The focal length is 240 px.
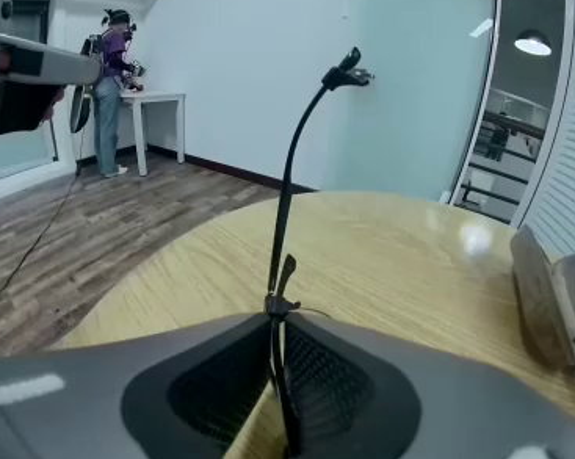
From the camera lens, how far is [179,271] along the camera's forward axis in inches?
7.06

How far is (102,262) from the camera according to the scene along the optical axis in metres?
1.036

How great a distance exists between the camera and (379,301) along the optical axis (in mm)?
173

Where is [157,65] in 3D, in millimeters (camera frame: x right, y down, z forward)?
(-1426, -1761, 2016)

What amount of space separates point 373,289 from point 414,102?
5.031 ft

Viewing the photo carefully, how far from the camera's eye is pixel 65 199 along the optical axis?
1.446m

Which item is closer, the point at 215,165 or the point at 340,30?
the point at 340,30

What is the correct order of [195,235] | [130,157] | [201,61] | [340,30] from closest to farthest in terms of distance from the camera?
[195,235] → [340,30] → [201,61] → [130,157]

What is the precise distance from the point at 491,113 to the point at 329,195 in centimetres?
177.2

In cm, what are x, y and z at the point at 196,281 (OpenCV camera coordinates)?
(-6.8, 4.0, 17.4)

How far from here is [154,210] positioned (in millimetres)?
1507

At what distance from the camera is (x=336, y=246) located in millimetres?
230

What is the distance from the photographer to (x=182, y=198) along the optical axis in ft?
5.569

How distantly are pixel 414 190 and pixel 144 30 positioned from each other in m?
3.208

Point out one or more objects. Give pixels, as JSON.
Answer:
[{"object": "glasses", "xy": [282, 306]}]

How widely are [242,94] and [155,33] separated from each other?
1437mm

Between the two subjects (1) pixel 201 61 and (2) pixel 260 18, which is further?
(1) pixel 201 61

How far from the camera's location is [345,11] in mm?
1155
